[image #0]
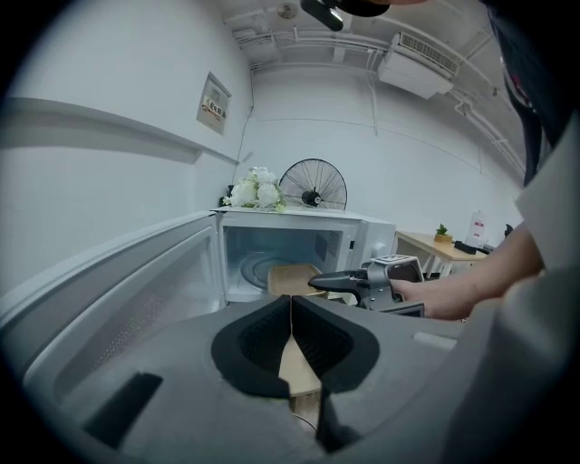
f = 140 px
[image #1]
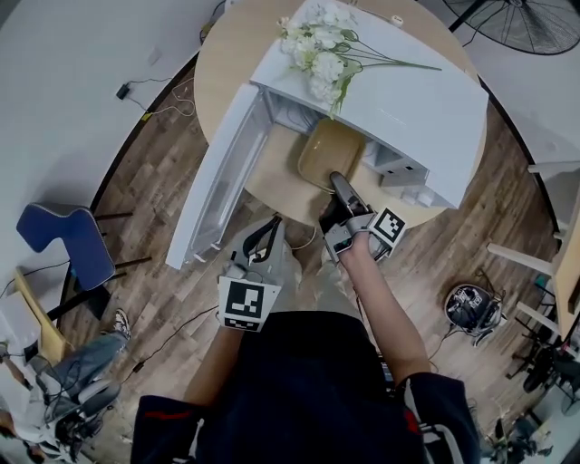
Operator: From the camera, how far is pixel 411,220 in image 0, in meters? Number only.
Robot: 1.63
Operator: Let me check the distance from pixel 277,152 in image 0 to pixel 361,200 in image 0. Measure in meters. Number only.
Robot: 1.28
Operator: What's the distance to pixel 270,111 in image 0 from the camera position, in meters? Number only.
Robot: 1.53
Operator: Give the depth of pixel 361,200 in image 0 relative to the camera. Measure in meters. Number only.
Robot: 1.68
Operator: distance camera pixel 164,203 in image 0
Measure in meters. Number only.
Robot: 0.84
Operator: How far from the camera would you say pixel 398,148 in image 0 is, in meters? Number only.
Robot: 1.44
